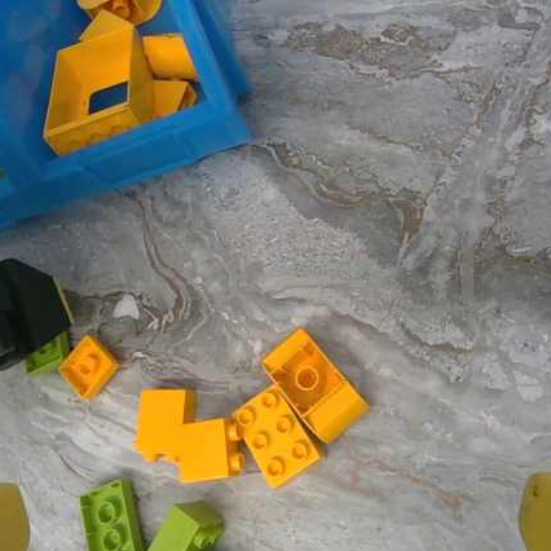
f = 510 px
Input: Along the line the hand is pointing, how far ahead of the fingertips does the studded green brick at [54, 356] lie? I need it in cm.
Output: around 23.1 centimeters
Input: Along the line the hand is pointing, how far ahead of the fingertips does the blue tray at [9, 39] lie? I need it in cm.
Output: around 31.9 centimeters
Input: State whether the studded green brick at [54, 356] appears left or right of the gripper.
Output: left
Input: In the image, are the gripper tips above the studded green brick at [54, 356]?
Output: no
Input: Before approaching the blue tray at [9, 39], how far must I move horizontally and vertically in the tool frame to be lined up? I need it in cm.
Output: left by 17.6 centimeters; up by 9.4 centimeters
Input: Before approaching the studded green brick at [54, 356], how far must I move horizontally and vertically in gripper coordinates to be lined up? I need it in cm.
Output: left by 14.7 centimeters; down by 10.4 centimeters
